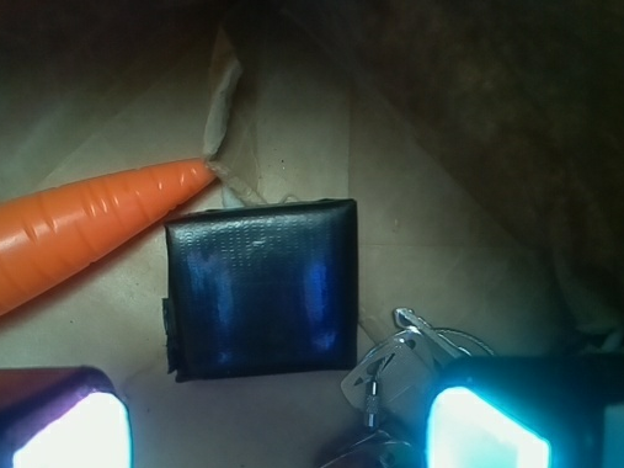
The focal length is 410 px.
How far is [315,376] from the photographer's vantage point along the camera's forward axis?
4.74 inches

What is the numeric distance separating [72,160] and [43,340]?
0.173 feet

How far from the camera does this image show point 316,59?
0.422ft

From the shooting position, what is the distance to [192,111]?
12.1cm

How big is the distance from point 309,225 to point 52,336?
80 mm

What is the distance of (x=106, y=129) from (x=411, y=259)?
0.329 ft

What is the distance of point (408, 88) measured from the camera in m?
0.127

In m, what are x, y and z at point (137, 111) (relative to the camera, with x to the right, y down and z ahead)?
(-0.052, -0.037, 0.117)

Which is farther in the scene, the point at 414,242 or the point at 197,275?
the point at 414,242

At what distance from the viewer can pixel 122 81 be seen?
4.58 inches

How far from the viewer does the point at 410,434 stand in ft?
0.397

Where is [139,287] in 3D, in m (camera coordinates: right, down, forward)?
(-0.050, 0.015, 0.113)

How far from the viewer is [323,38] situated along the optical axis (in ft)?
0.417

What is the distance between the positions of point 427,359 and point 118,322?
9.3 cm

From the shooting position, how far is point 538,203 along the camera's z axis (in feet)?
0.415

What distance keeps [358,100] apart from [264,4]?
41mm

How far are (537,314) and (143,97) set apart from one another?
0.140 meters

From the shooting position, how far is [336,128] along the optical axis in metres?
0.129

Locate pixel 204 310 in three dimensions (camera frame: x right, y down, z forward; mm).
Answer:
(-25, 18, 94)

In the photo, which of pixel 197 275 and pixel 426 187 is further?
pixel 426 187
